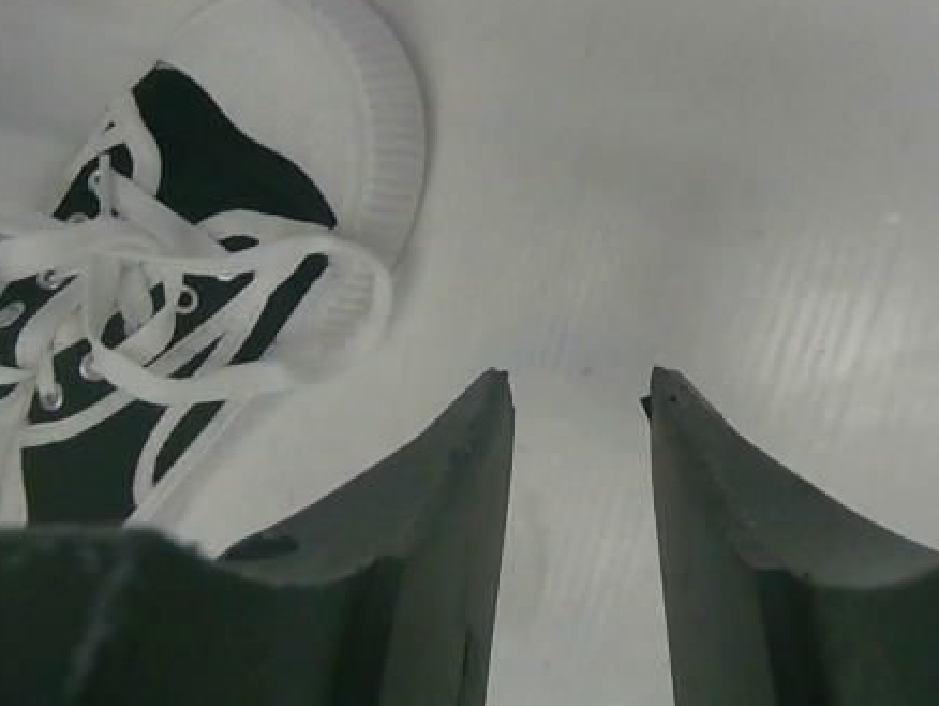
(1) Suppose you stand behind the camera facing the same way. Which shoulder, right or left, is the black tongue closer to?
Solution: left
(2) Would tapping the black tongue from the left move it closer to the middle of the image?
Solution: yes
